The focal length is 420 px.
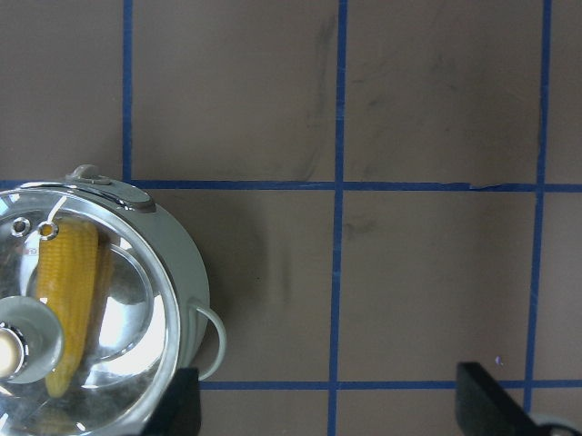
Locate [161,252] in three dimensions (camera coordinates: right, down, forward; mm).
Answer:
(-119, 32, 370)

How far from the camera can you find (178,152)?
18.81 inches

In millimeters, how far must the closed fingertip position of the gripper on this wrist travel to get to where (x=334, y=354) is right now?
353

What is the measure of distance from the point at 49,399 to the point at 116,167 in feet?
0.80

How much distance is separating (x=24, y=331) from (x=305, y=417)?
0.32 m

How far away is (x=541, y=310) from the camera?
0.50 m

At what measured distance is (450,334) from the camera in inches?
19.55

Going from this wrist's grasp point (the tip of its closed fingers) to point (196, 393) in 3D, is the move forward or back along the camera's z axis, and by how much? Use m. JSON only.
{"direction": "back", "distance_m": 0.019}

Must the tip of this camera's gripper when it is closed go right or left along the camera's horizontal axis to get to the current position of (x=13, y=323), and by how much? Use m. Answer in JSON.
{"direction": "left", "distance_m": 0.218}

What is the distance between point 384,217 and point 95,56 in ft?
1.22

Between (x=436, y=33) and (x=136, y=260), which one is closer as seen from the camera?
(x=136, y=260)

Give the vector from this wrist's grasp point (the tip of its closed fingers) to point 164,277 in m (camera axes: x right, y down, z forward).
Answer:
(-0.125, -0.006, 0.204)

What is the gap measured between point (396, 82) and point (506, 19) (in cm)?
14.4

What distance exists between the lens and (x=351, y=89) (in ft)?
1.57

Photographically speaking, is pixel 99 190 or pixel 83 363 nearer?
pixel 99 190

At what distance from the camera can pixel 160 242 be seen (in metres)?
0.38

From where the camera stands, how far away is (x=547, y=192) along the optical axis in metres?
0.49

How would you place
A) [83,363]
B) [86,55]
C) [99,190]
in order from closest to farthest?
[99,190] → [83,363] → [86,55]

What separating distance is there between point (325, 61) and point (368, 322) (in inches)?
12.05

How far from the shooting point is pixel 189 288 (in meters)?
0.40

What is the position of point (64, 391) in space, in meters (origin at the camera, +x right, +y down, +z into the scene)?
(-0.214, 0.162, 0.386)

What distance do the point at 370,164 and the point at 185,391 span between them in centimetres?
39.1

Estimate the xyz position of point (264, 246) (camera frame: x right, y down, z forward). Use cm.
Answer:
(-3.7, 3.6, 48.6)

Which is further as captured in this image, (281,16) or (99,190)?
(281,16)

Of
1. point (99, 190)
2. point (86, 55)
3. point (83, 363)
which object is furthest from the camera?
point (86, 55)

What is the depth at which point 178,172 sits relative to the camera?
479mm

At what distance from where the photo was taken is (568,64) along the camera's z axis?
0.48m
